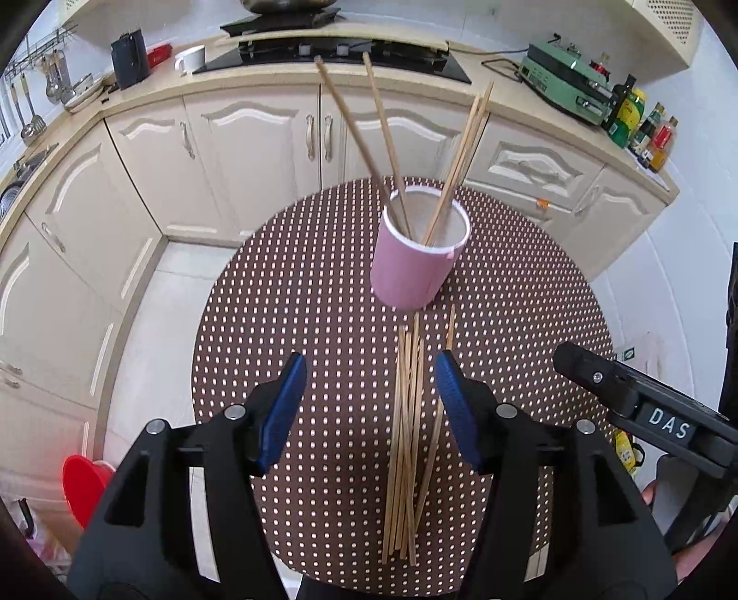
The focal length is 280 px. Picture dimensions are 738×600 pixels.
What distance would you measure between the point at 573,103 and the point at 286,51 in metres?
0.81

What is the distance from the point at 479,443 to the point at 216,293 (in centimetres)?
31.1

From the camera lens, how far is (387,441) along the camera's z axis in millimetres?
236

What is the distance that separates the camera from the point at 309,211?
1.218ft

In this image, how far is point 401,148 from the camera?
66.0 centimetres

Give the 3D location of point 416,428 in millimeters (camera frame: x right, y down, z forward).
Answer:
(43, 134, 241)

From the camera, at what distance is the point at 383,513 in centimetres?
19.7

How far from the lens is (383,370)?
0.27 metres

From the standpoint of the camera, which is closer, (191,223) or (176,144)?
(176,144)

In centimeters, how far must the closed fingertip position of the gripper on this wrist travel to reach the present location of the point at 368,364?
15.0

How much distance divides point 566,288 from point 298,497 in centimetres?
43.0

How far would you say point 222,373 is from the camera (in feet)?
0.82

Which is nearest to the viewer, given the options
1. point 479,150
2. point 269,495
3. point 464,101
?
point 269,495

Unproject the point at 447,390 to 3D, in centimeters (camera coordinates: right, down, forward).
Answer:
(2.8, 3.9, 9.7)

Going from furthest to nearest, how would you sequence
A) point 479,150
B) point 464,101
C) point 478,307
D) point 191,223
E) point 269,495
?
point 191,223 > point 479,150 > point 464,101 > point 478,307 > point 269,495

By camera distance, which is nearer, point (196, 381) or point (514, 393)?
point (196, 381)

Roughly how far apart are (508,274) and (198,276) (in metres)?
1.16

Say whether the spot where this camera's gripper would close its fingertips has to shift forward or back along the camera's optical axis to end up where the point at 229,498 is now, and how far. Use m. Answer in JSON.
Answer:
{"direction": "back", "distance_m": 0.089}

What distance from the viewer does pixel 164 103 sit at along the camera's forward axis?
0.51 m

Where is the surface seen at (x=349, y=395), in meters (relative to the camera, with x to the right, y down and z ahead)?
(-0.020, 0.105, 0.257)

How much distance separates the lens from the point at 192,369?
0.812ft

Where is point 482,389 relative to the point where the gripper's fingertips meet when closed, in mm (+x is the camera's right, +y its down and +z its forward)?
(38, 1, -43)

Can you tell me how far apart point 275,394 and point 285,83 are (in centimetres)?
67.5

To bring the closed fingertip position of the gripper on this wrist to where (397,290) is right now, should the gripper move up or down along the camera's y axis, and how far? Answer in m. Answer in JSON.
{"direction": "up", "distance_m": 0.030}

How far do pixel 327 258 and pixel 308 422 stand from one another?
0.610ft

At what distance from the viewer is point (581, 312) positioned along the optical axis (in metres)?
0.33

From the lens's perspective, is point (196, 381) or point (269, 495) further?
point (196, 381)
